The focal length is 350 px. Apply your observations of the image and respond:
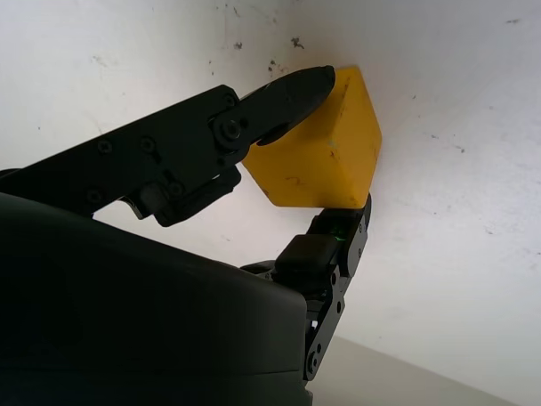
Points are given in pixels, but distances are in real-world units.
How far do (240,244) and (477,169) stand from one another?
0.253 meters

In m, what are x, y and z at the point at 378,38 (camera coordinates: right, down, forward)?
(0.044, -0.068, 0.143)

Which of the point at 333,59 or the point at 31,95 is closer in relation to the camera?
the point at 333,59

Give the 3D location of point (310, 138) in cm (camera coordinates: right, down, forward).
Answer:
(1.5, -2.4, 13.3)

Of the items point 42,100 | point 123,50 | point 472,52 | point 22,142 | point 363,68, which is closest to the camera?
point 472,52

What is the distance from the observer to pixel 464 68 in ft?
0.461

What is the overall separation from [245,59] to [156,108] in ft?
0.281

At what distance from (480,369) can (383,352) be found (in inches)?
5.65

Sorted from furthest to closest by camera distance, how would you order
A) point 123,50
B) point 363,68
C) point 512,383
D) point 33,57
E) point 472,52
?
point 512,383 → point 33,57 → point 123,50 → point 363,68 → point 472,52

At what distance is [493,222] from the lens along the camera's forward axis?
0.708 ft

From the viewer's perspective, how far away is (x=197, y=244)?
432mm

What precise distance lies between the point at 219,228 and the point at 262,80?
0.210 metres

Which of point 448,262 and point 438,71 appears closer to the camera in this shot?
point 438,71

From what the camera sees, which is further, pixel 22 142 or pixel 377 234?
pixel 22 142

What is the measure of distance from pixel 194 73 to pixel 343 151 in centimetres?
10.5

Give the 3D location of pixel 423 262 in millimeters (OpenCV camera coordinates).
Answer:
(128, 49, 288)

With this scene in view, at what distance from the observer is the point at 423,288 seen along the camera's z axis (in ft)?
1.081

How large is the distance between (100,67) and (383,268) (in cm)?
27.6

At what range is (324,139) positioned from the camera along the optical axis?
13.0 centimetres

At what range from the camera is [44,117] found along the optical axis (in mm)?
295

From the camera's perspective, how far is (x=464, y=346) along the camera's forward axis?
43.6 cm

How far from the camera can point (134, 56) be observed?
0.200m

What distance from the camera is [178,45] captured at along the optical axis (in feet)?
0.600
